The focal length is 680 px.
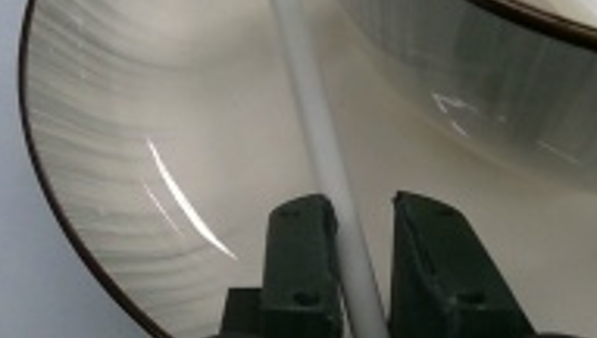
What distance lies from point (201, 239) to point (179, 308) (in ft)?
0.073

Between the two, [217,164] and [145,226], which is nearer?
[145,226]

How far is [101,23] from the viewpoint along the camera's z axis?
0.490 feet

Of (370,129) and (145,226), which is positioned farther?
(370,129)

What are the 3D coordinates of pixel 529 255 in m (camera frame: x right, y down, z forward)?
(0.045, 0.017, 0.131)

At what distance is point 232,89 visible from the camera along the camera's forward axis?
0.510 ft

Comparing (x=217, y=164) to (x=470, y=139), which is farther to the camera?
(x=217, y=164)

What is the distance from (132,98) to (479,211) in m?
0.076

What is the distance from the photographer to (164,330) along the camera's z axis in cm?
10.2

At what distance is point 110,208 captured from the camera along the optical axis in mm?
121

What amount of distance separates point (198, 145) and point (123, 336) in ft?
0.140

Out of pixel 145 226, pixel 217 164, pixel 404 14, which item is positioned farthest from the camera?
pixel 217 164

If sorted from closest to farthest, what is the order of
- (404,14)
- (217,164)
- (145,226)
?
(404,14) → (145,226) → (217,164)

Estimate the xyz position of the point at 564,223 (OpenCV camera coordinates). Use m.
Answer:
(0.052, 0.011, 0.134)

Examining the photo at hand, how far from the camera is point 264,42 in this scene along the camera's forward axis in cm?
16.1

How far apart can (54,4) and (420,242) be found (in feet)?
0.316

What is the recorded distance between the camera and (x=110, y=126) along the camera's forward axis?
0.450 ft

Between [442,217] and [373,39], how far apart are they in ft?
0.097

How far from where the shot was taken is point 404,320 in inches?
3.44

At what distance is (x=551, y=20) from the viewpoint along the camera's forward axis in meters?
0.076

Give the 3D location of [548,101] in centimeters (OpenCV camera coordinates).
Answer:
(3.1, -0.8, 8.5)

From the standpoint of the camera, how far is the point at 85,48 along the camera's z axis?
14.4 cm
